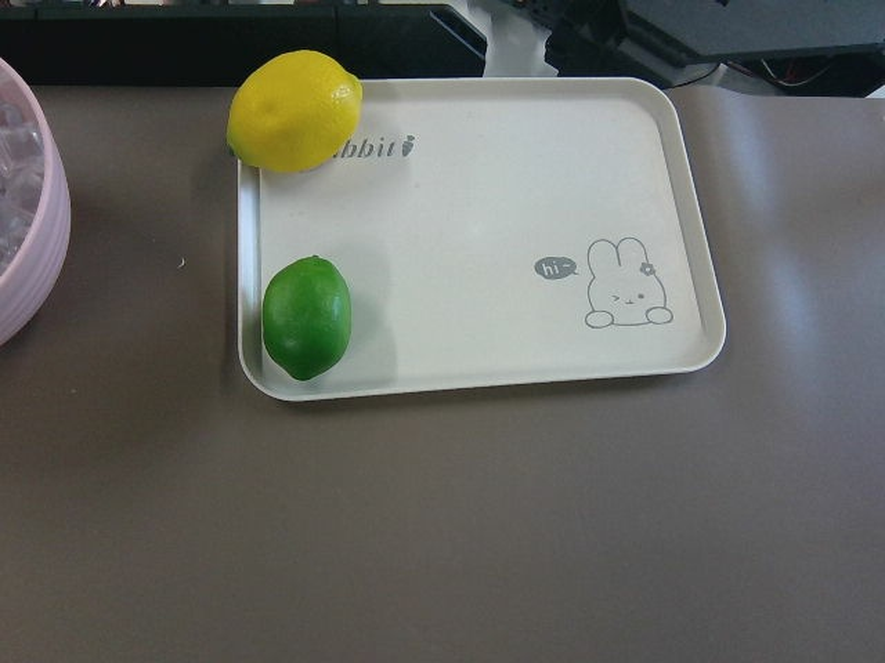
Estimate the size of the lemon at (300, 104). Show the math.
True size ≈ 8.5 cm
Endpoints: (246, 163), (339, 63)
Apparent size = √((339 − 246)² + (163 − 63)²) = 137 px
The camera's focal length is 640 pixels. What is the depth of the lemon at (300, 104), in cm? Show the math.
Distance = focal length × true size / apparent size = 640 × 8.5 / 137 = 39.7 cm
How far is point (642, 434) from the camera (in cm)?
40.1
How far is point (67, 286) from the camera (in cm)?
39.1
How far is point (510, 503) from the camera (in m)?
0.380
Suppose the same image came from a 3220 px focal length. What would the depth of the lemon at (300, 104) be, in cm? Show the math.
Distance = focal length × true size / apparent size = 3220 × 8.5 / 137 = 199.8 cm
